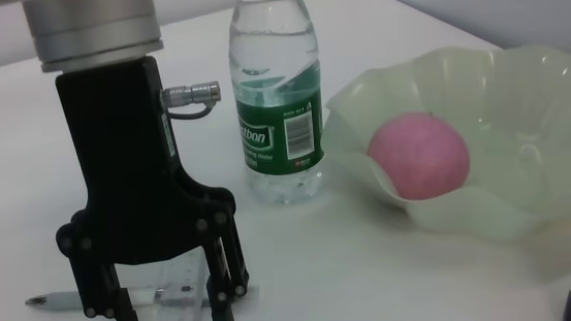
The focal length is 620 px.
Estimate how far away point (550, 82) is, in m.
0.465
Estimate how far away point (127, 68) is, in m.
0.262
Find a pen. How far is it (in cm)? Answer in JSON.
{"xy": [66, 299], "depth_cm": 40.1}
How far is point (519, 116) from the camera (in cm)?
47.9
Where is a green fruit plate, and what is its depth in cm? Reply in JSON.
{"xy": [499, 214], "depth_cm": 35.1}
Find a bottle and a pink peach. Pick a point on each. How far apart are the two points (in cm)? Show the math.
Bottle: at (278, 106), depth ~ 41.0 cm
Pink peach: at (418, 154), depth ~ 39.9 cm
Gap in the image plane ~ 9.5 cm
Depth gap = 41.0 - 39.9 = 1.1 cm
Straight-line distance = sqrt(gap in the image plane**2 + depth gap**2) = sqrt(9.5**2 + 1.1**2) = 9.6 cm
